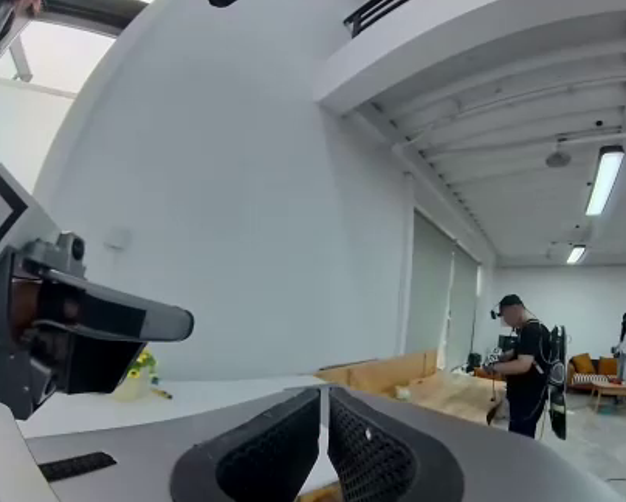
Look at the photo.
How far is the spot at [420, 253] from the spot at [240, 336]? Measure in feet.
7.8 ft

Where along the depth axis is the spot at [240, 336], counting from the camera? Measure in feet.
3.3 ft

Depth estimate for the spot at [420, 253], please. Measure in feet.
8.8 ft

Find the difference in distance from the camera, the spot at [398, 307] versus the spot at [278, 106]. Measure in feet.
2.1 ft

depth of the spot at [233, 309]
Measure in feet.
3.3 ft

